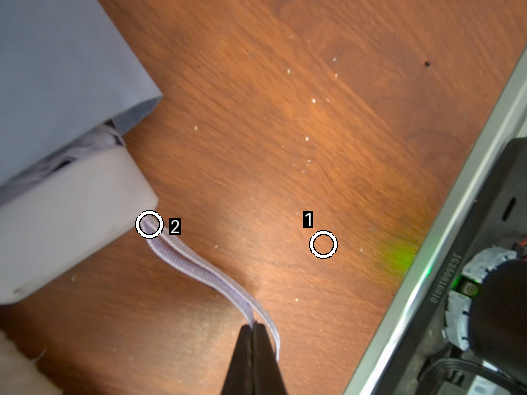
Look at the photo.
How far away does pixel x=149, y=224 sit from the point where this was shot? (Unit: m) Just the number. 0.092
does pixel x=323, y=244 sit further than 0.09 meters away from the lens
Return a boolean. true
